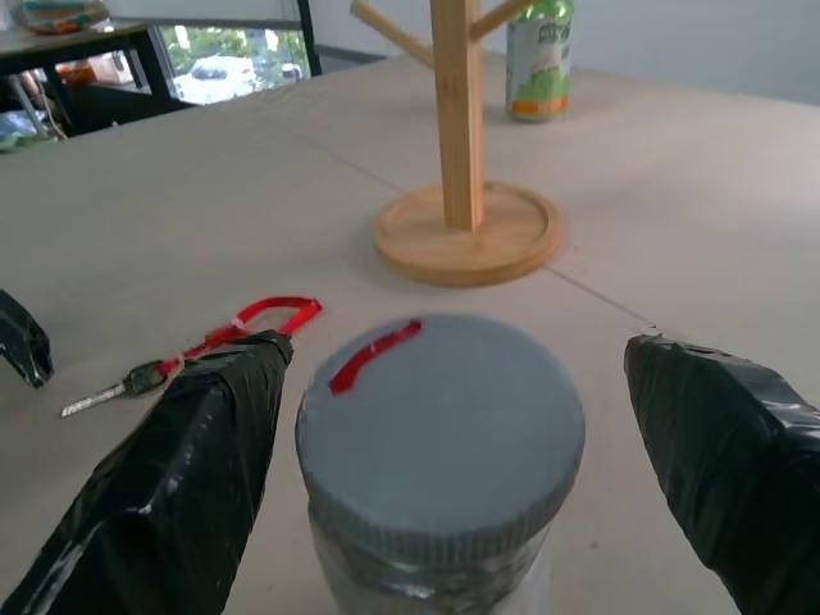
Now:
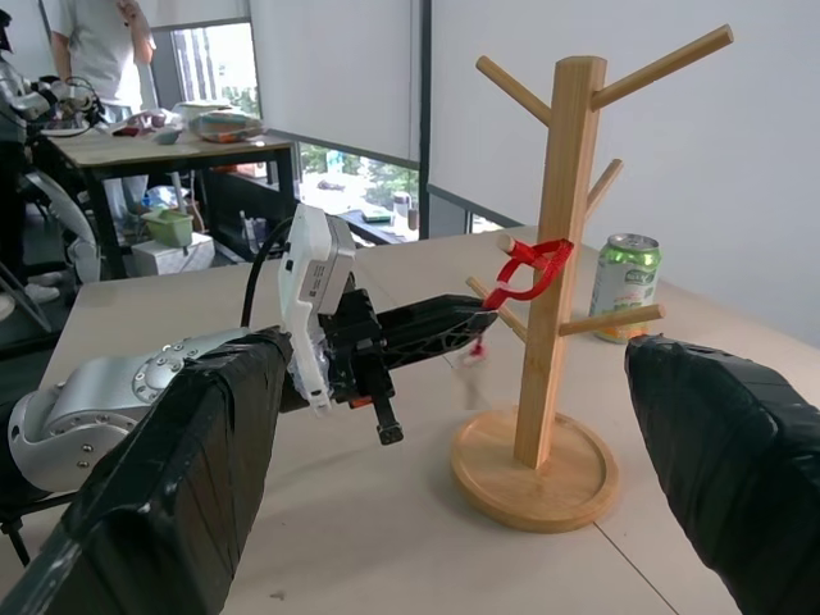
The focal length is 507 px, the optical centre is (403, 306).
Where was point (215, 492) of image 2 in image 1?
on the gripper
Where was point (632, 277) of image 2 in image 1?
[546, 34]
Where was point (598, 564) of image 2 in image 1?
[555, 297]
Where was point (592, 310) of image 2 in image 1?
[508, 90]
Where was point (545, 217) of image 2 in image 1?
out of view
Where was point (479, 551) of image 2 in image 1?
[424, 314]
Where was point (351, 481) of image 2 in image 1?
[266, 287]
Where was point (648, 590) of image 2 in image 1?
[611, 305]
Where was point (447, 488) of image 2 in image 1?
[378, 271]
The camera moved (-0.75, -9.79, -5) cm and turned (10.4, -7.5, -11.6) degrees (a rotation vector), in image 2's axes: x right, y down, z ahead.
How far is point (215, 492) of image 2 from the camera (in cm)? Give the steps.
Match in image 1: it moves with the camera, so can't triangulate
Depth ≈ 6.7 cm
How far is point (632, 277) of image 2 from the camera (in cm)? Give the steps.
Match in image 1: (546, 34)
Lens distortion: small
Corrected for the turn = (546, 34) rotated by (-10.4, 7.5, 11.6) degrees = (650, 171)
Disparity in y = 171 - 277 = -106 px
Pixels from centre = 171 - 306 = -135 px
Depth = (focal length · move down - pixels from centre · move ahead) / disparity = (507 · (-9.79) - (-135) · (-5)) / (-106) = (-4963.53 - 675) / (-106) = -5638.53 / (-106) = 53.2 cm
